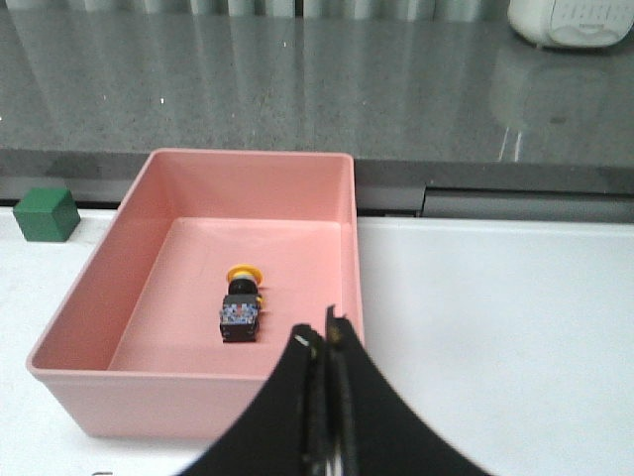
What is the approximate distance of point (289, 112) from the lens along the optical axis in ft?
2.262

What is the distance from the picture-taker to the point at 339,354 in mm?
95

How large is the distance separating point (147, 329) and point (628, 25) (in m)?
0.922

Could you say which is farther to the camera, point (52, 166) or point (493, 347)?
point (52, 166)

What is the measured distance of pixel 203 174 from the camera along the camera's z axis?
59.3cm

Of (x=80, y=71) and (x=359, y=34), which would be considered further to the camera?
(x=359, y=34)

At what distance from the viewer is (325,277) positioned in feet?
1.826

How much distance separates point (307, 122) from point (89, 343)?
15.34 inches

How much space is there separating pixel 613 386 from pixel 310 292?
0.301 m

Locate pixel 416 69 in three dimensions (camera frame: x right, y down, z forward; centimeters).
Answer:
(17.4, -26.5, 83.2)

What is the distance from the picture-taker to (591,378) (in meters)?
0.459

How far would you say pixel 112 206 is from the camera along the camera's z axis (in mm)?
651

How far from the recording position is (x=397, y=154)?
0.602 meters

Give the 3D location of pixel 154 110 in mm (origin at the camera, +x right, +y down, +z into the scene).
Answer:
(-223, -161, 683)

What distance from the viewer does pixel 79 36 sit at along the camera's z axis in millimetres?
937

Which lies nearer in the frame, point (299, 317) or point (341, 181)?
point (299, 317)

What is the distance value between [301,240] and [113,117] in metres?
0.310

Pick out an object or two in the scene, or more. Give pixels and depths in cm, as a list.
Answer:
- pink plastic tray (150, 203): 55.5 cm
